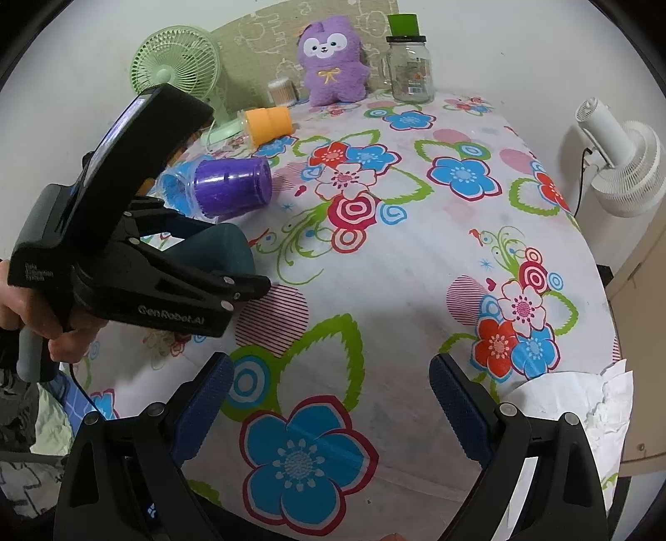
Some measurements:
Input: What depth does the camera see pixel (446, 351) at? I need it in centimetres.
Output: 14.2 cm or so.
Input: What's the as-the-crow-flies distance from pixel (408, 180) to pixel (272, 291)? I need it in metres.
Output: About 0.172 m.
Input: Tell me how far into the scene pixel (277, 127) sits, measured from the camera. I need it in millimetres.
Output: I'd estimate 350 mm.
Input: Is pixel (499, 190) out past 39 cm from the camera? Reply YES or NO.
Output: NO
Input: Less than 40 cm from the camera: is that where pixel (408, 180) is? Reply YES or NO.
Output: YES
